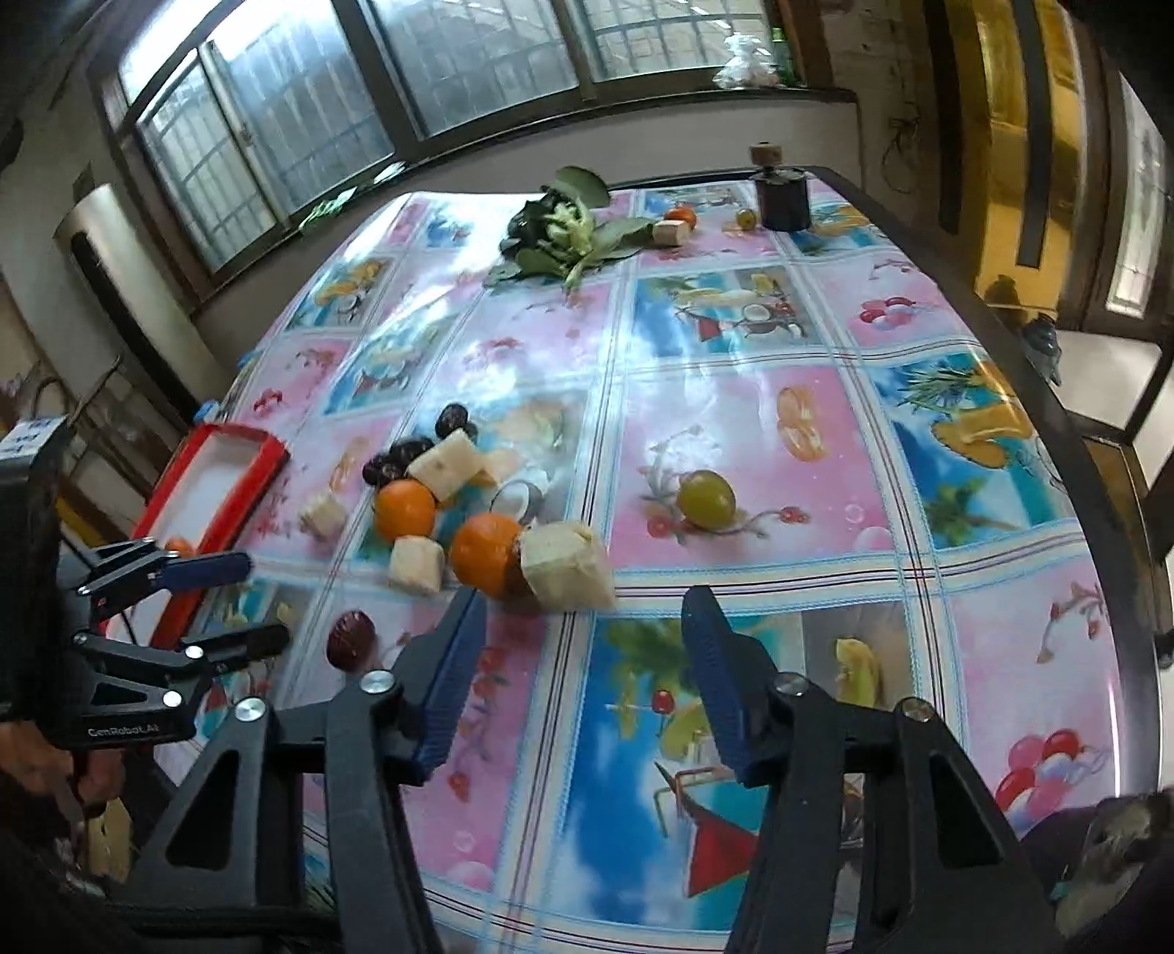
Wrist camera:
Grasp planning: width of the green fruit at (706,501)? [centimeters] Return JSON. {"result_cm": 2.5}
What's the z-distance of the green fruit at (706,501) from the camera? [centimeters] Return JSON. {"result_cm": 18.2}
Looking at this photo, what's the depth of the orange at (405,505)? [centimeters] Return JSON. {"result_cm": 21.3}
